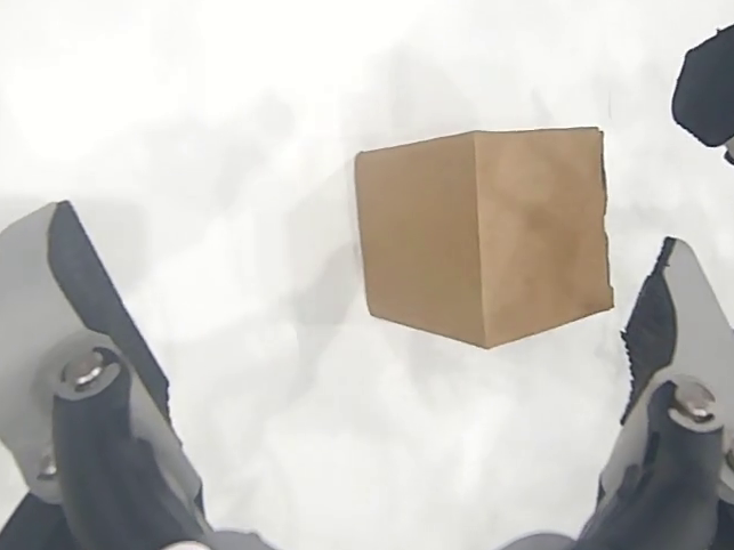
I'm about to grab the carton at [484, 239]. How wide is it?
~10.9 cm
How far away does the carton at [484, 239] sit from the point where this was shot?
~20.0 cm
